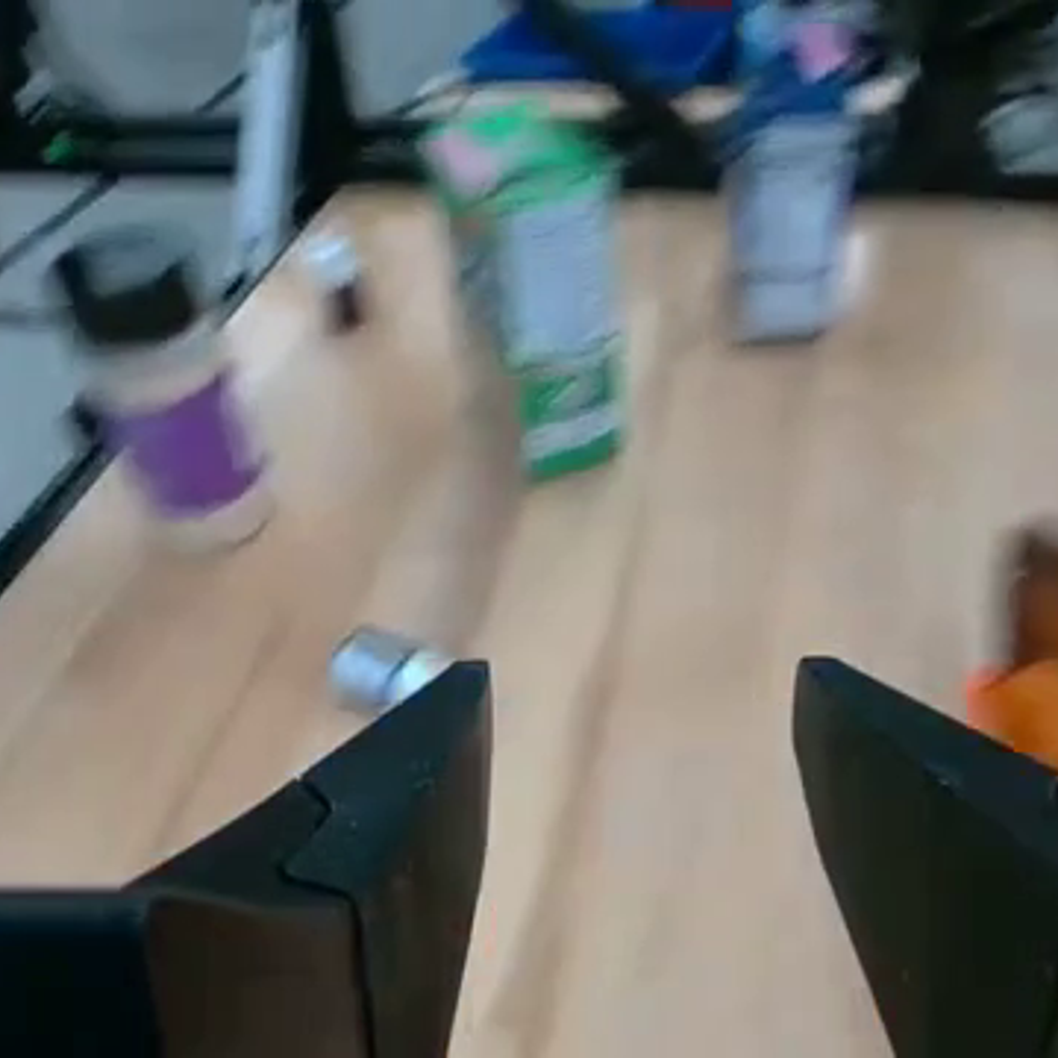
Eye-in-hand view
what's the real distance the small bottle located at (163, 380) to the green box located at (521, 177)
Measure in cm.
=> Around 13.4 cm.
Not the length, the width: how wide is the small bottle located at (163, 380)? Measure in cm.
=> Around 4.6 cm.
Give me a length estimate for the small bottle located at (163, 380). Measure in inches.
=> Around 4.5 in.
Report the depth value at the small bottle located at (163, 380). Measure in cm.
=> Around 31.1 cm.
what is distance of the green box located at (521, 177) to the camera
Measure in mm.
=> Around 306 mm.
